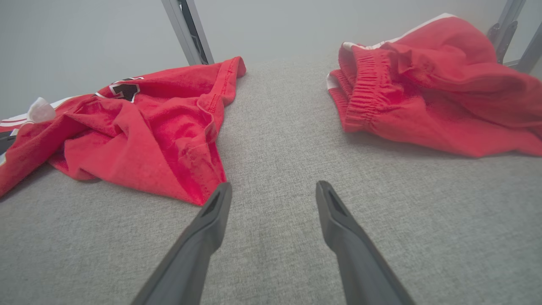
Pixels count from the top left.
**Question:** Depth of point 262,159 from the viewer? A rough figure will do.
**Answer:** 0.16 metres

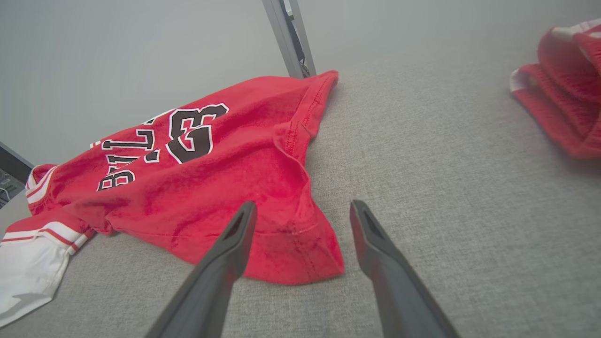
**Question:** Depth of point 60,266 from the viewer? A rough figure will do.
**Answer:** 0.19 metres

